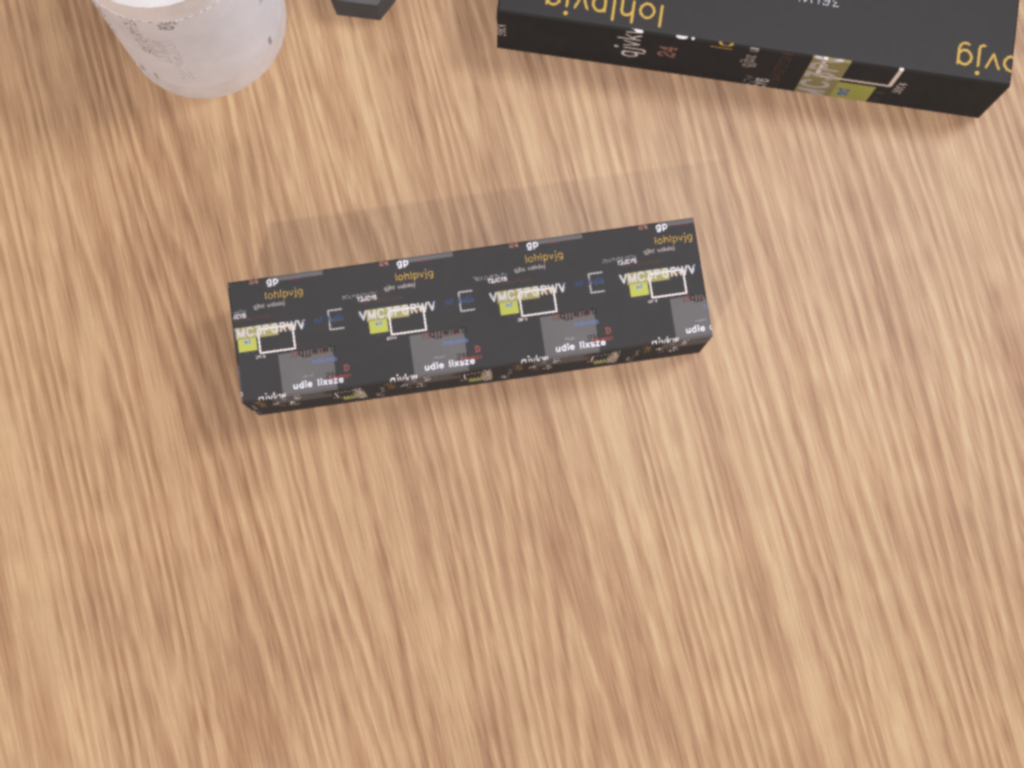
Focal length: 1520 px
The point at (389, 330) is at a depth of 58 centimeters.
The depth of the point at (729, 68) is 62 centimeters.
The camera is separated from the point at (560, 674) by 61 centimeters.
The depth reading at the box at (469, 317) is 58 centimeters.
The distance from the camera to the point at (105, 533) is 61 centimeters.
